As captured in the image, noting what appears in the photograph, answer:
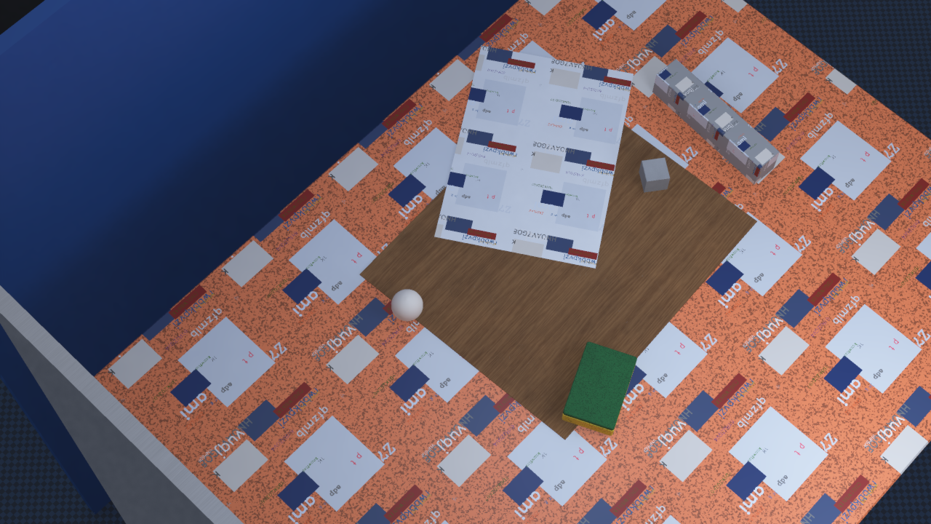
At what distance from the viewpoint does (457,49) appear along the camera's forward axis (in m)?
2.671

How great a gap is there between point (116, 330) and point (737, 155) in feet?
3.125

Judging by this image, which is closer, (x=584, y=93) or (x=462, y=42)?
(x=584, y=93)

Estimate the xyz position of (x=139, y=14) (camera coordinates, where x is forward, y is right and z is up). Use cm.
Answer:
(187.9, -38.2, 28.9)

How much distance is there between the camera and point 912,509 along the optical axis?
9.259ft

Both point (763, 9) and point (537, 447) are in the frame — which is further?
point (763, 9)

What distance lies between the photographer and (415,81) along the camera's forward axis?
2.626 meters

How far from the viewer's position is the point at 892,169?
2112mm

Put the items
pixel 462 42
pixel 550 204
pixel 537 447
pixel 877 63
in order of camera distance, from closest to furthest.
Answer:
pixel 537 447 → pixel 550 204 → pixel 462 42 → pixel 877 63

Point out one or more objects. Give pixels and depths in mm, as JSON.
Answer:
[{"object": "sponge", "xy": [599, 388], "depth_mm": 1945}, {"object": "ball", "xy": [406, 305], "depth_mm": 1976}]

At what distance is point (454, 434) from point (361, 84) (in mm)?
730

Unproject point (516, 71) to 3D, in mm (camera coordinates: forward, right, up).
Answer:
(2168, 68, 257)

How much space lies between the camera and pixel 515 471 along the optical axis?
75.87 inches

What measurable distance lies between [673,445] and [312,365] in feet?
1.485

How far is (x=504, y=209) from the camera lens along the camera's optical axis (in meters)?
2.078

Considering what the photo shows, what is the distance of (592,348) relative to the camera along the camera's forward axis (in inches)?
77.46

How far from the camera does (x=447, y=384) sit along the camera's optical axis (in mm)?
1974
